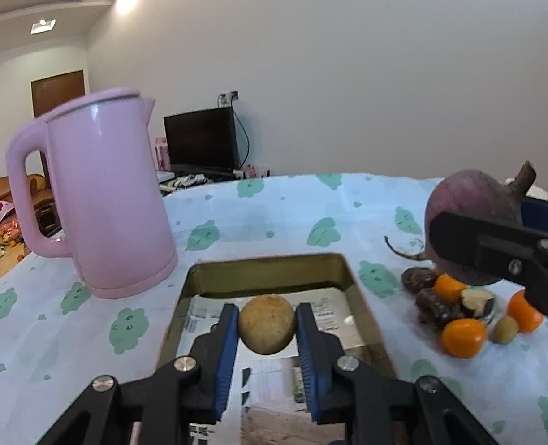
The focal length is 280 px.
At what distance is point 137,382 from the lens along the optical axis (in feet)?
0.22

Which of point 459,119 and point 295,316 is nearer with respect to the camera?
point 295,316

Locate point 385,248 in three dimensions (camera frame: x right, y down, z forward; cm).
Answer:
(15.1, 3.3, 34.8)

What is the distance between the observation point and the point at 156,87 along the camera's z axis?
2183mm

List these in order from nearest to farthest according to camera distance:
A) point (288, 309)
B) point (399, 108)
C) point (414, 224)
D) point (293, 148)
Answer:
point (288, 309), point (414, 224), point (399, 108), point (293, 148)

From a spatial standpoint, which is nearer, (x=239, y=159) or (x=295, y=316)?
(x=295, y=316)

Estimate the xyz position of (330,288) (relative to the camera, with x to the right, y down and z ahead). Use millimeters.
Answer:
(57, 67, 270)

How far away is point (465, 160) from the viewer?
1092 mm

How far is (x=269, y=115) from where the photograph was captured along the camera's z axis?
1661 mm

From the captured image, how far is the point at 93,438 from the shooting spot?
0.126 feet

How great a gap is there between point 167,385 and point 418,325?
0.762 ft

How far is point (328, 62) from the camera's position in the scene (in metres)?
1.32

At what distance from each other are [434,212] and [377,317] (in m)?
0.17

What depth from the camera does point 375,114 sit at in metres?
1.29

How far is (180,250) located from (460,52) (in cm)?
144.8

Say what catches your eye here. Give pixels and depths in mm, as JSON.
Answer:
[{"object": "open tin", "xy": [358, 295], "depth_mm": 210}, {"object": "counter", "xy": [275, 214], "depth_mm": 415}, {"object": "small tan fruit", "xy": [267, 324], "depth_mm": 101}]

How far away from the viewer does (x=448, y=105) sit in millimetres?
1050

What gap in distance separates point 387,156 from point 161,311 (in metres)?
1.37
